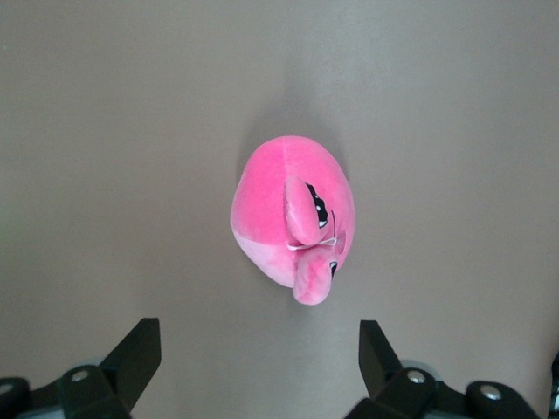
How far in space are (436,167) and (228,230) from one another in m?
0.311

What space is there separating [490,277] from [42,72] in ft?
2.376

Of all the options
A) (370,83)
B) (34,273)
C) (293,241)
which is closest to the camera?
(293,241)

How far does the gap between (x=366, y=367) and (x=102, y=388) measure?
0.096 m

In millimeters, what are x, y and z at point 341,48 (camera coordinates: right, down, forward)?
(80, -221, 451)

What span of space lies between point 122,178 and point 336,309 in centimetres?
38.4

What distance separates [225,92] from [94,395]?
1.446 ft

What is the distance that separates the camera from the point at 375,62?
0.450 meters

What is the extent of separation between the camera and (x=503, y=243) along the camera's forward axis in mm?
475

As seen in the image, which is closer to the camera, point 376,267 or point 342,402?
point 376,267

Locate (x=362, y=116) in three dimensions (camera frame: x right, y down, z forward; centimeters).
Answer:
(11.1, -13.3, 46.3)

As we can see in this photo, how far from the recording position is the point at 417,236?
484mm

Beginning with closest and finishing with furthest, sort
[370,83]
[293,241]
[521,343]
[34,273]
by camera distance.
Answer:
[293,241] → [370,83] → [521,343] → [34,273]

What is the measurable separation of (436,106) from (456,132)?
0.044 meters

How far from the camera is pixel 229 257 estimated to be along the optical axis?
521 mm

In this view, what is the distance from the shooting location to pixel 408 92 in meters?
0.452

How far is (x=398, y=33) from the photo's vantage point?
0.441 meters

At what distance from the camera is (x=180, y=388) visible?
0.571 m

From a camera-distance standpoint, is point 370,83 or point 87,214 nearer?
point 370,83

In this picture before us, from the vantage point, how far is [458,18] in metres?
0.431

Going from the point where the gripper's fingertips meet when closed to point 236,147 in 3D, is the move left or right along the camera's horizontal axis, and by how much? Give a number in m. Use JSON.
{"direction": "left", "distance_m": 0.056}

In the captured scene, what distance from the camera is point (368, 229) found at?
1.607 ft

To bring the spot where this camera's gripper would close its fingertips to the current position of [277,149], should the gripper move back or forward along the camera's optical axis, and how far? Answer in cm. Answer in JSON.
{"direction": "forward", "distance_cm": 20.0}

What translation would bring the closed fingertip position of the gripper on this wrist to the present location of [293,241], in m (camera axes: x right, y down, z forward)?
(0.022, -0.034, 0.174)

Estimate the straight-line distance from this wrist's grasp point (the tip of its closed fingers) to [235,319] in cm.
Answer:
39.5

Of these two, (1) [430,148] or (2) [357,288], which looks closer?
(1) [430,148]

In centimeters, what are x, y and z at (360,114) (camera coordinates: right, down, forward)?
(10.7, -13.5, 46.3)
